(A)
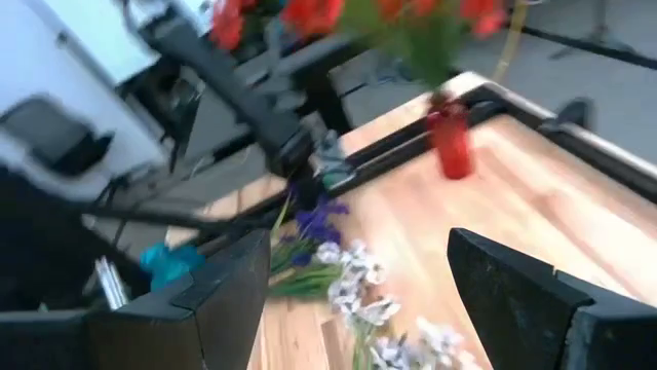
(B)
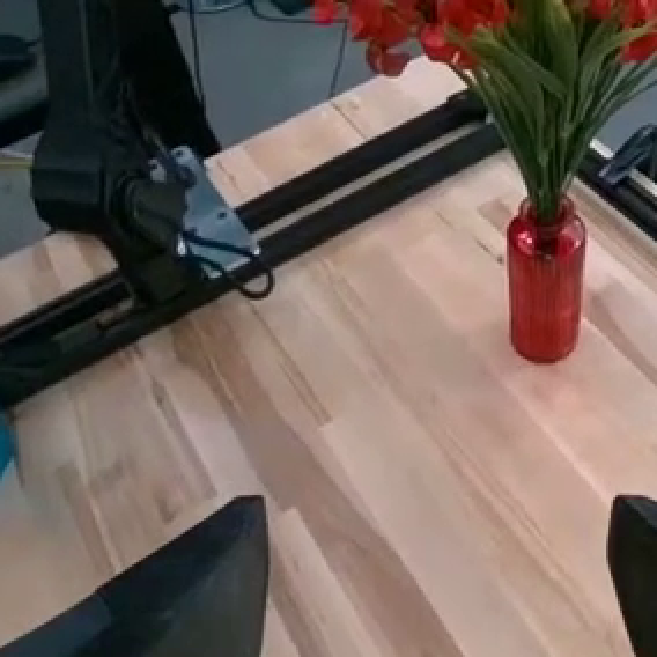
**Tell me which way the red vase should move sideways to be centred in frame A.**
left

